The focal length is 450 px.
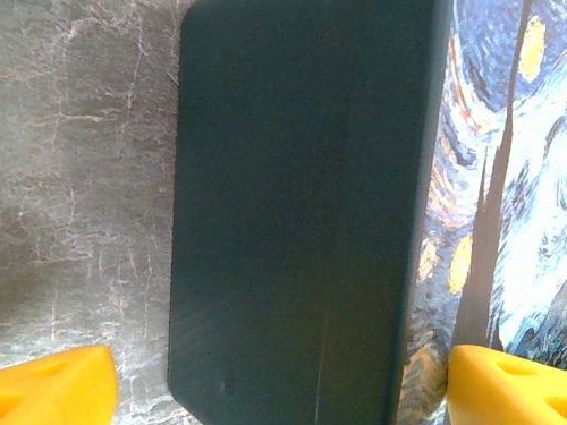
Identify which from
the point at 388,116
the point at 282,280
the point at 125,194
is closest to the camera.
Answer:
the point at 388,116

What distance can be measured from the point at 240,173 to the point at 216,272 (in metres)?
0.026

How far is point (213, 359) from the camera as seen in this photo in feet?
0.370

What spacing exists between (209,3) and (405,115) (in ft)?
0.214

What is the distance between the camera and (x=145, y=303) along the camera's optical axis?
4.90 inches

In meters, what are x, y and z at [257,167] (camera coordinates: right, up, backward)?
(-0.006, 0.010, -0.096)

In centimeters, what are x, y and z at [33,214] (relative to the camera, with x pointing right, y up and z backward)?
(-5.7, -0.1, -9.9)

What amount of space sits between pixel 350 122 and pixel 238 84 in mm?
34

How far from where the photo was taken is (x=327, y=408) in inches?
3.32

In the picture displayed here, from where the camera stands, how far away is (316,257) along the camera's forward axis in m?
0.085

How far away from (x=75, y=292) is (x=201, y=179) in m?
0.042

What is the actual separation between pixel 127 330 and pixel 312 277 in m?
0.063

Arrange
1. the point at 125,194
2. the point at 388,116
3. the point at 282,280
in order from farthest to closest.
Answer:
the point at 125,194
the point at 282,280
the point at 388,116

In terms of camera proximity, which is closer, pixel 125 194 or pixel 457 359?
pixel 457 359

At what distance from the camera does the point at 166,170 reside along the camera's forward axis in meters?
0.121

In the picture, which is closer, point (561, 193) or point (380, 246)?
point (380, 246)

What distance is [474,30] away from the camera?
2.84 inches

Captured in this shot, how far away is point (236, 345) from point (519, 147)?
7.7 cm

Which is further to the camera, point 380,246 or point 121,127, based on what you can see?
point 121,127

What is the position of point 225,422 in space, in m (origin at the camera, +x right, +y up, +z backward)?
(-0.014, -0.052, -0.110)

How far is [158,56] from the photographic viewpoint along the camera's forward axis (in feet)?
0.371

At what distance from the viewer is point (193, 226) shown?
4.59 inches

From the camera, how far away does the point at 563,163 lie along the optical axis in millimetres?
118
